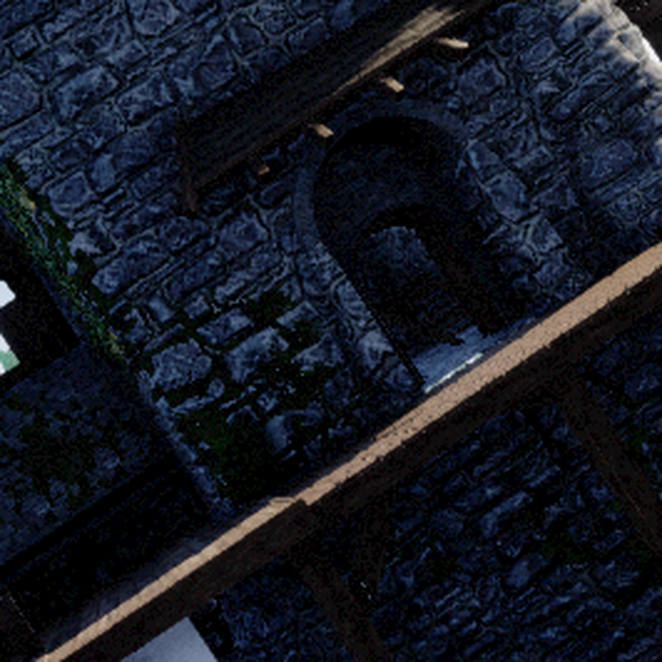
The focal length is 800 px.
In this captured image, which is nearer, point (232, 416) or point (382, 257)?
point (232, 416)

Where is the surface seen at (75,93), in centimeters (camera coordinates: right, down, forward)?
(-411, -370, 1303)

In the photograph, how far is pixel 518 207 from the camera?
14.5m

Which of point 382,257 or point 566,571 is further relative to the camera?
point 382,257

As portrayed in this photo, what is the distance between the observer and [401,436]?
10.6 m

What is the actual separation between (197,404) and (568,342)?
5.23 meters

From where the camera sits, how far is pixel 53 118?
12.8 meters

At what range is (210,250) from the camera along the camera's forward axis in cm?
1310

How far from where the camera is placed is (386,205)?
49.3 ft

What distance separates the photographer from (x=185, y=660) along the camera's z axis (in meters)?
9.19

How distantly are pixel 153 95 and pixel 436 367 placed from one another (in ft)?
23.2

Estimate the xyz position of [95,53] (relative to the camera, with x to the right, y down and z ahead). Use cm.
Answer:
(-383, -432, 1326)

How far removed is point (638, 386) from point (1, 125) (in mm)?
10882

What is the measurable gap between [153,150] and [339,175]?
11.1ft

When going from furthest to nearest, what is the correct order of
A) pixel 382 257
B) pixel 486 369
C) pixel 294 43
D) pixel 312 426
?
pixel 382 257 > pixel 294 43 > pixel 312 426 > pixel 486 369

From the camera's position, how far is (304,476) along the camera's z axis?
12.6 meters

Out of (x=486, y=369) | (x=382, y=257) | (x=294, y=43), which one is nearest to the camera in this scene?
(x=486, y=369)

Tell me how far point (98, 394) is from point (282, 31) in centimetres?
667

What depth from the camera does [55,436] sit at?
1361cm

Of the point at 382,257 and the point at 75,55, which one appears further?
the point at 382,257

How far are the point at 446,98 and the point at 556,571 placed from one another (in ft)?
25.5

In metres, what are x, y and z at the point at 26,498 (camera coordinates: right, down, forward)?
(-5.37, 2.93, 13.13)

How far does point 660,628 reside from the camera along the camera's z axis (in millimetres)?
12609
